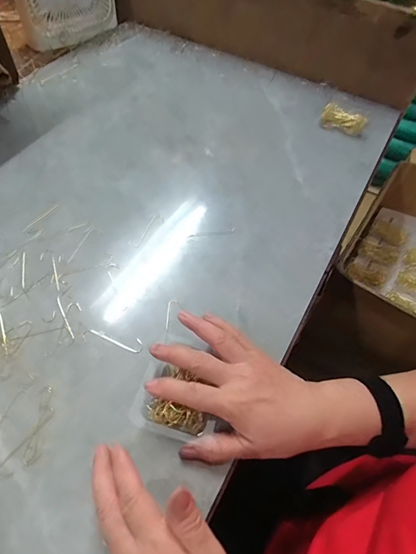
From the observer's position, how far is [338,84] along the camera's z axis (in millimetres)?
880

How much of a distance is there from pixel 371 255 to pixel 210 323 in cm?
54.2

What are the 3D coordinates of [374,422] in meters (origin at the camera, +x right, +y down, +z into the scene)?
(0.142, 0.124, 0.324)

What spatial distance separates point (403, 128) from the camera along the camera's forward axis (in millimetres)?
1677

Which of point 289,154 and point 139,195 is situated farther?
point 289,154

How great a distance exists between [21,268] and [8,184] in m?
0.16

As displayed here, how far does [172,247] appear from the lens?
1.508ft

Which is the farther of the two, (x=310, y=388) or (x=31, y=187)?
(x=31, y=187)

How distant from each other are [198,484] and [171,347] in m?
0.12

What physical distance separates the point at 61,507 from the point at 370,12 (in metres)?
0.78

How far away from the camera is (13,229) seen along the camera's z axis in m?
0.47

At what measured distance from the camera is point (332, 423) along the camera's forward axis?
12.55 inches

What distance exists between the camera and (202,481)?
12.59 inches

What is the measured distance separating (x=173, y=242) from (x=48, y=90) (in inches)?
16.39

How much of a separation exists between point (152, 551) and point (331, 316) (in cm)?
48.5

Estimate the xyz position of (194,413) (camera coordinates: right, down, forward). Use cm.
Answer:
(-1.2, 11.9, 33.1)

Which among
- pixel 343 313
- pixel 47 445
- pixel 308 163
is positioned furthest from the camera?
pixel 343 313

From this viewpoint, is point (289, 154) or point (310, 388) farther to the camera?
point (289, 154)

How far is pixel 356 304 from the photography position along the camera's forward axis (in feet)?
1.93

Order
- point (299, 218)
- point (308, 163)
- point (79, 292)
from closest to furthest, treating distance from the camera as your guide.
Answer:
point (79, 292) → point (299, 218) → point (308, 163)

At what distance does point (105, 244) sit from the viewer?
458mm

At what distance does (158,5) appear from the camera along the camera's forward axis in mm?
793

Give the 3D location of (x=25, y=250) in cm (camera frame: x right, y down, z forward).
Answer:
(-21.6, -3.2, 45.0)
